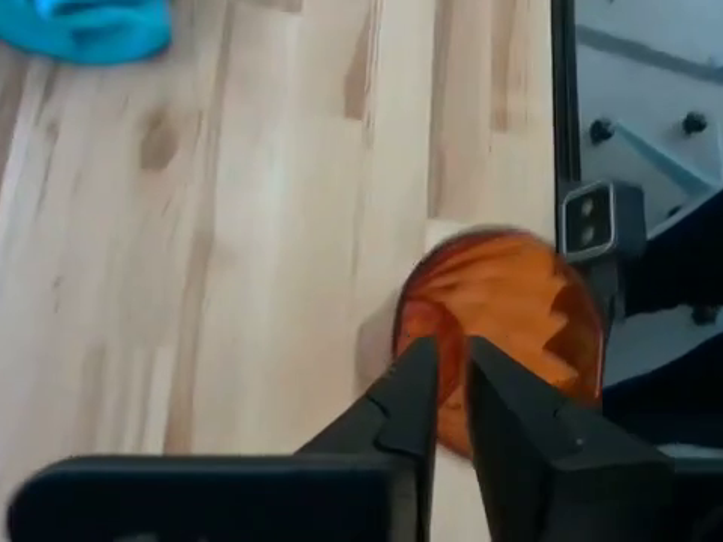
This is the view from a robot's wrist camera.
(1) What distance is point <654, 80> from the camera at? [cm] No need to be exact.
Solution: Approx. 150 centimetres.
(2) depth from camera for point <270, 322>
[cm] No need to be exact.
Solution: Approx. 27 centimetres.
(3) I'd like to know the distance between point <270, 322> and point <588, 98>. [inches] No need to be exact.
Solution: Approx. 58 inches.
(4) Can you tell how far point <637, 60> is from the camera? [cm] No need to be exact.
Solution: Approx. 150 centimetres.
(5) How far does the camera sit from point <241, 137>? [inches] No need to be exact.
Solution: Approx. 11 inches.
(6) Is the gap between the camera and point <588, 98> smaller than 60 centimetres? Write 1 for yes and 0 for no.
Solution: 0
